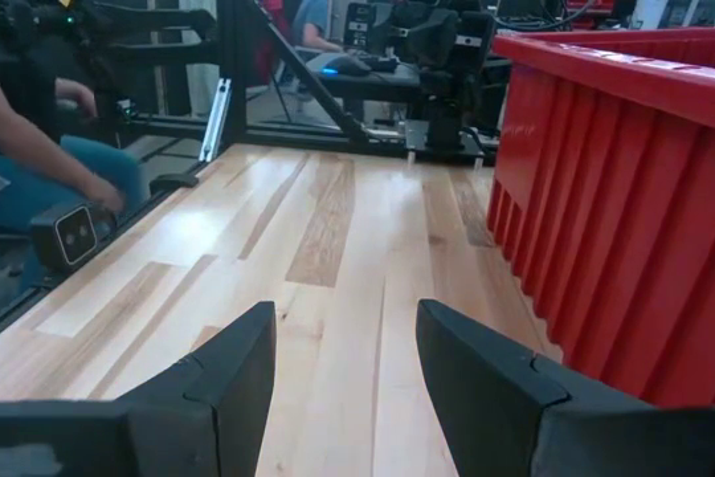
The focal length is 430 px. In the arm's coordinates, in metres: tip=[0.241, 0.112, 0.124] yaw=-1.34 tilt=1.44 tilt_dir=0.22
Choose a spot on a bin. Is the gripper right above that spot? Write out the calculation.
Bin: pixel (611, 204)
Spot straight below the gripper: below the picture
Offset right in the picture ≈ 0.173 m
Offset up in the picture ≈ 0.144 m
Picture right, in the arm's axes = (cos(yaw), sin(yaw)) = (cos(-1.34), sin(-1.34)) = (0.229, -0.973)
Picture up, in the arm's axes = (-sin(yaw), cos(yaw)) = (0.973, 0.229)
Move = offset right · picture right + offset up · picture up = 0.173 · (0.229, -0.973) + 0.144 · (0.973, 0.229) = (0.180, -0.135) m
Goal = tip + move = (0.241, 0.112) + (0.180, -0.135) = (0.421, -0.023) m
Length of the move = √(0.180² + (-0.135)²) = 0.225 m
Lined up (within 0.02 m)? 0.225 ≥ 0.02, so no
